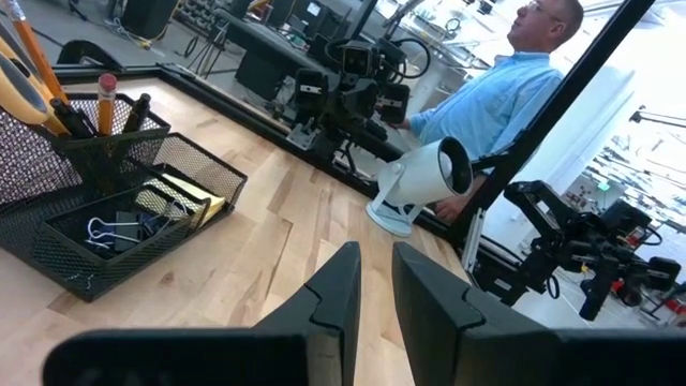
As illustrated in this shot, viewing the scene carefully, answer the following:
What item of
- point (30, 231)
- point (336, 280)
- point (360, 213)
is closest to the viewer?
point (336, 280)

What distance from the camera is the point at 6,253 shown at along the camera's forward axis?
0.643ft

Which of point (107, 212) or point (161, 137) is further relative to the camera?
point (161, 137)

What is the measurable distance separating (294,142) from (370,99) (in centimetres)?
16.9

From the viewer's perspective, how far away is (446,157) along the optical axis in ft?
2.06

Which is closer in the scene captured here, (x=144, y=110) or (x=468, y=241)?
(x=144, y=110)

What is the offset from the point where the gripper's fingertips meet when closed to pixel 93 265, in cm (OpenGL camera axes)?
(-16.9, -2.4, -10.7)

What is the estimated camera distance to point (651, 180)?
3295 millimetres

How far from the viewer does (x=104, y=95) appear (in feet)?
0.77

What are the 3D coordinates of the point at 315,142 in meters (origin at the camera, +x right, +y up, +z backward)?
(-0.056, 0.101, -0.642)

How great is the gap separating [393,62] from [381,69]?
0.02 meters

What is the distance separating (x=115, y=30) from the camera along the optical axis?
3.02 m

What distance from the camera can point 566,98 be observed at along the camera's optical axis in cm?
68.1

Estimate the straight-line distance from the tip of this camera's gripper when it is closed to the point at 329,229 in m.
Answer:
0.32

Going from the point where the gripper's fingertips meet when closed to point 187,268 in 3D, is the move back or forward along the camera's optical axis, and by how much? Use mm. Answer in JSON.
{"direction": "forward", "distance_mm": 136}

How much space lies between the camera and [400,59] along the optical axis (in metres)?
0.51

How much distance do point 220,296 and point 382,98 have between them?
410 millimetres

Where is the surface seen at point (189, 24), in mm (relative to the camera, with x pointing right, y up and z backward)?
(-1481, 1630, -3251)

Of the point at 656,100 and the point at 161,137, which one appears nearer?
the point at 161,137

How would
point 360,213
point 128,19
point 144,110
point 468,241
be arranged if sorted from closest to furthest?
point 144,110 < point 360,213 < point 468,241 < point 128,19

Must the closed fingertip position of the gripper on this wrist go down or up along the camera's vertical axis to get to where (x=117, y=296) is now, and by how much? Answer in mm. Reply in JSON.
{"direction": "down", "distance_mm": 39}

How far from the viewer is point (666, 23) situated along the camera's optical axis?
3.19 metres

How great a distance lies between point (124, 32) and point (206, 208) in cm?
368.9

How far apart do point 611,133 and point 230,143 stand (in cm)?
407.5

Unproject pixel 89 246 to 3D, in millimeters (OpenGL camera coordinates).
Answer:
(-169, -33, -226)

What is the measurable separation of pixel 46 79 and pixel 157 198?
111mm

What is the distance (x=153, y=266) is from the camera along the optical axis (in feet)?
0.78
